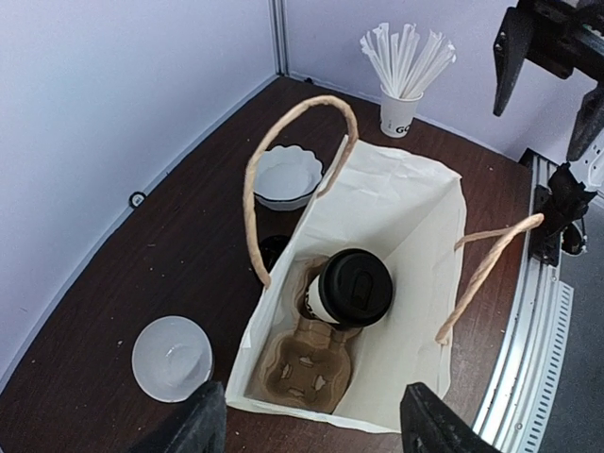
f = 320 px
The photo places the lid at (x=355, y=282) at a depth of 13 inches.
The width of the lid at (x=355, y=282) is 3 inches.
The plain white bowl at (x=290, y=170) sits 23 inches from the camera.
